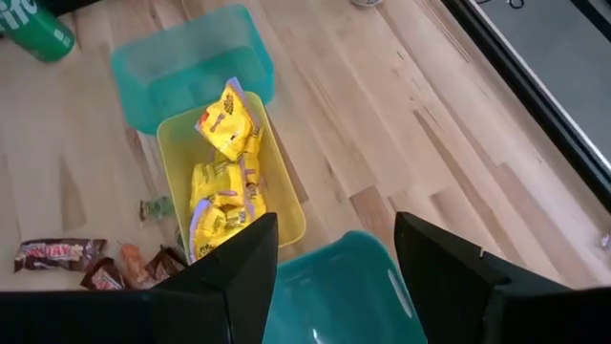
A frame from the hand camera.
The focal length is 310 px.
Q1. If the robot must leave behind whichever item appears nearer the bottom of the photo, which of the yellow packet at <223, 125> or the brown candy bar at <45, 253> does it take?
A1. the yellow packet

Q2. Horizontally speaking, is the brown candy bar at <45, 253> between the yellow packet at <223, 125> and the right edge of the image?
A2. no

Q3. If this photo were flipped top to bottom, would the brown candy bar at <45, 253> appear to the left or right of the yellow packet at <223, 125>?
A3. left

